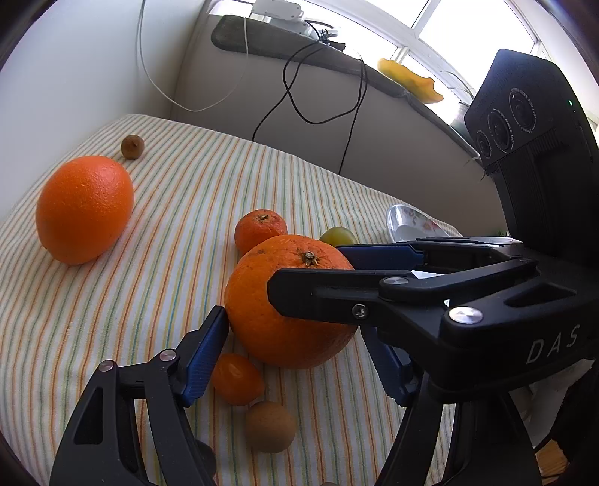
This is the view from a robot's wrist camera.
Input: Out of the spot at x=315, y=306 and the small brown fruit @ x=132, y=147, which one is the farther away?
Output: the small brown fruit @ x=132, y=147
Input: So how much further back is the white floral bowl @ x=410, y=224 than the kumquat @ x=238, y=380, then?
Output: approx. 18.6 centimeters
Input: Compute the depth of the big orange @ x=274, y=337 in camera coordinates.
Output: approx. 9.0 centimeters
Input: How far off is the mandarin @ x=260, y=228 from whoever took this picture?
Output: approx. 15.2 centimeters
Input: Tell me how far into the scene the tan round fruit @ x=270, y=426 sits, measured from the camera.
Output: approx. 7.9 centimeters
Input: Find the distance between the striped tablecloth @ x=180, y=209 and the camera.
Output: approx. 16.5 centimeters
Input: Tell me how far into the scene the green plum @ x=338, y=236 sits, measured from the camera.
Output: approx. 18.3 centimeters
Input: Estimate the camera's range to the spot at x=384, y=359.
Output: approx. 7.7 centimeters
